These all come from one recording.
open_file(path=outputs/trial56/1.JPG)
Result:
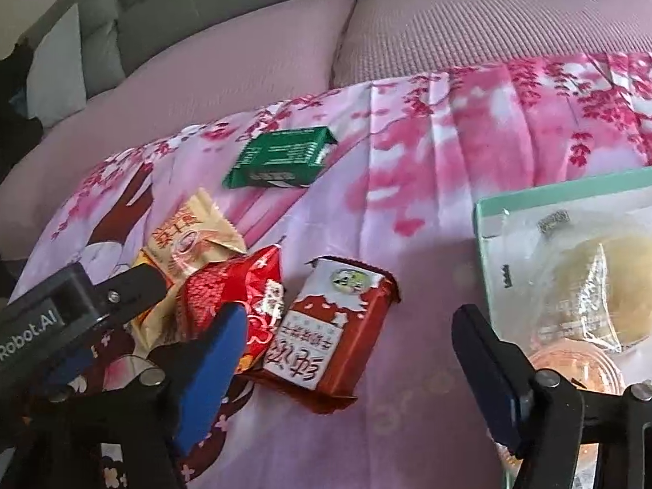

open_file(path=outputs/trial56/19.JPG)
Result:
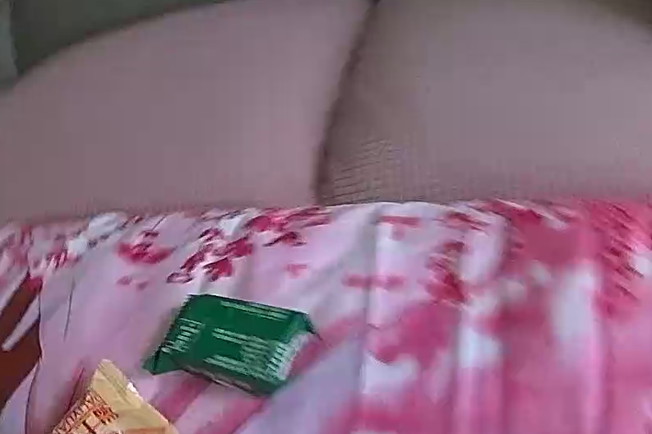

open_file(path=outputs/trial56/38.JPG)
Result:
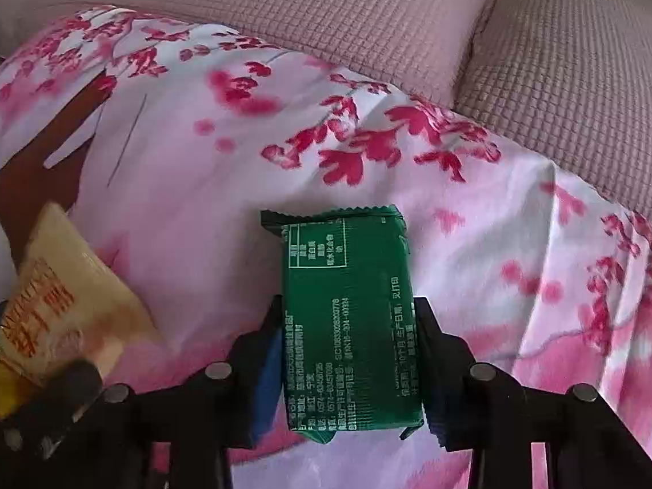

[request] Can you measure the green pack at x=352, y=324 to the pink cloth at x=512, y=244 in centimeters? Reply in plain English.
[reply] The Euclidean distance from the green pack at x=352, y=324 to the pink cloth at x=512, y=244 measures 7.7 cm.
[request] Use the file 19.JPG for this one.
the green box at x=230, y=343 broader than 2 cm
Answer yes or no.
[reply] Yes
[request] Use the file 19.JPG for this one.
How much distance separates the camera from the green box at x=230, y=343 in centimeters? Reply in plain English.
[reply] The distance between the lens and the green box at x=230, y=343 is 24.0 cm.
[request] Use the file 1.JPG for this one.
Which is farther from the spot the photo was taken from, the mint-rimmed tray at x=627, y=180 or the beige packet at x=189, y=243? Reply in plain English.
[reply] Of the mint-rimmed tray at x=627, y=180 and the beige packet at x=189, y=243, the camera is farther from the beige packet.
